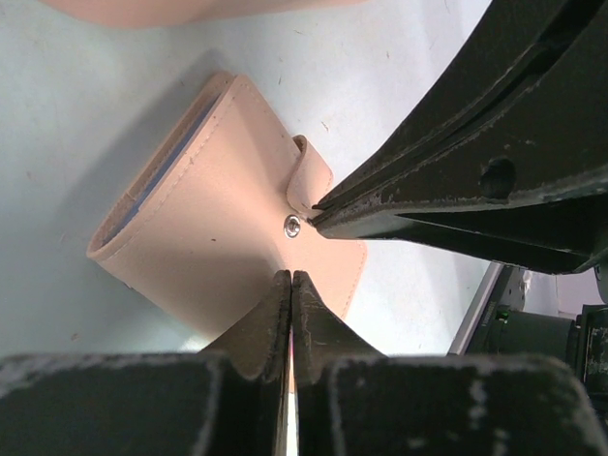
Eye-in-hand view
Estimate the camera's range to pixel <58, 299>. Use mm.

108 mm, roughly.

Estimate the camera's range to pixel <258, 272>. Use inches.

It's 5.6 in away.

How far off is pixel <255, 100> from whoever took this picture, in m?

Its depth is about 0.139 m.

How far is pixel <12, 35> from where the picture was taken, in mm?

97 mm.

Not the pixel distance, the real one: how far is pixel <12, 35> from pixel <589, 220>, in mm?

Approximately 146 mm.

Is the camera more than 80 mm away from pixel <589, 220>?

yes

